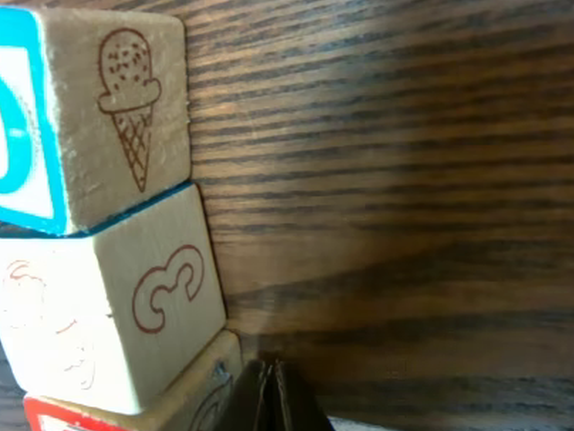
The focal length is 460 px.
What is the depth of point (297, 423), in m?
0.066
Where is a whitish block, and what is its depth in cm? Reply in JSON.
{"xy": [49, 86], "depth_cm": 5.6}
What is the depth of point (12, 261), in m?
0.070
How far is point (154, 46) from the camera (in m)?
0.072
